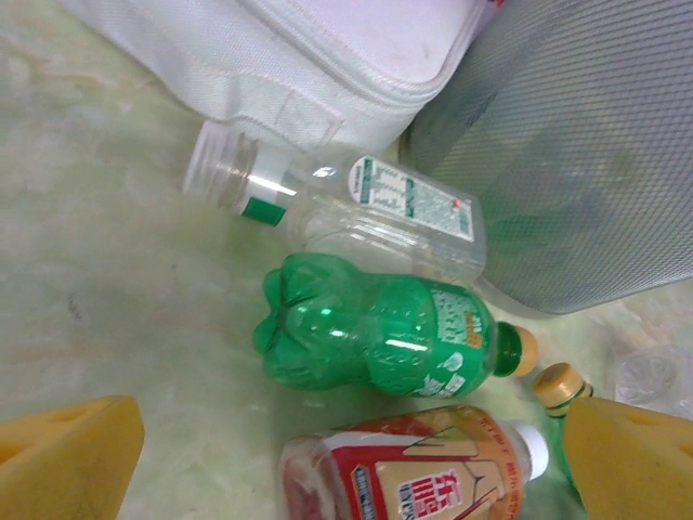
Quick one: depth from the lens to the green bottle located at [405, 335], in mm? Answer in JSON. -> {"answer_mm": 187}
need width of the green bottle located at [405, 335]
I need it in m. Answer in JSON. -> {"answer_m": 0.06}
